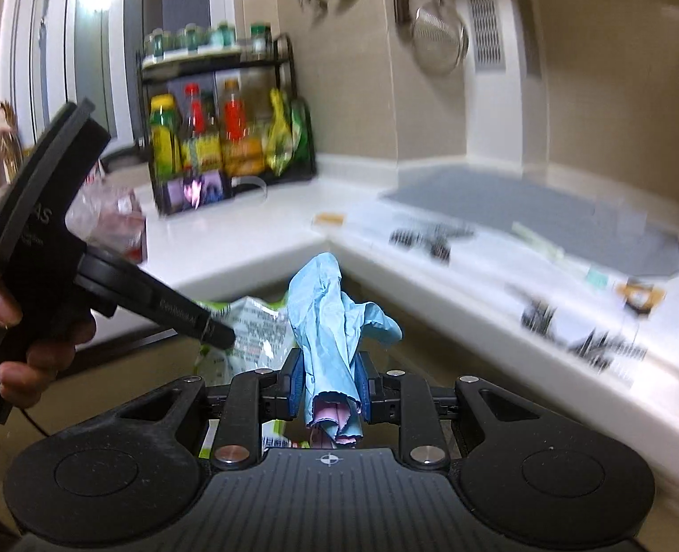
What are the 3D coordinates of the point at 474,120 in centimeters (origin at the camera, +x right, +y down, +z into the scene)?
(31.2, -35.7, 65.9)

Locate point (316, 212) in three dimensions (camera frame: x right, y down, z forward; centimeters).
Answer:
(-3.8, -10.8, 55.5)

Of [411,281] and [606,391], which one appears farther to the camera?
[411,281]

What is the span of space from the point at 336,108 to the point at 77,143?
2.343 ft

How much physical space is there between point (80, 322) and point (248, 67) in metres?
0.858

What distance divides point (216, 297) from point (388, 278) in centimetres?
20.5

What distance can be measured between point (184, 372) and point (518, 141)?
74.7 cm

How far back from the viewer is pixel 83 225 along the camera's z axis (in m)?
0.523

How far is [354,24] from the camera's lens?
55.5 centimetres

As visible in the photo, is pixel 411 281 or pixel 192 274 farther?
pixel 192 274

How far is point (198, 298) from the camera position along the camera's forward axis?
0.371m

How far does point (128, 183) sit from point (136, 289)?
0.849 metres

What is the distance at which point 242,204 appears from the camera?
0.672 meters

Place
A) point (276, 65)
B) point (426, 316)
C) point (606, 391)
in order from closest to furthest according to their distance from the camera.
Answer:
point (606, 391), point (426, 316), point (276, 65)

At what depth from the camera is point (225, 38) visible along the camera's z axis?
63.0 cm

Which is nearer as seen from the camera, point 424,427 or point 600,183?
point 424,427

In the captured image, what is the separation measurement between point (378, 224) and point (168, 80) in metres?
0.703

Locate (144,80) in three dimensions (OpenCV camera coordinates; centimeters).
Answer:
(-47.1, -48.2, 60.4)

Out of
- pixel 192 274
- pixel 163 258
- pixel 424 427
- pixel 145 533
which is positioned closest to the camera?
pixel 145 533

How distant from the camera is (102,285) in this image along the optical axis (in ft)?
0.393

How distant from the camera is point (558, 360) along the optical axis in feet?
0.633

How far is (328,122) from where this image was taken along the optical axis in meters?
0.757

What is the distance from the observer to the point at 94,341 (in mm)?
307
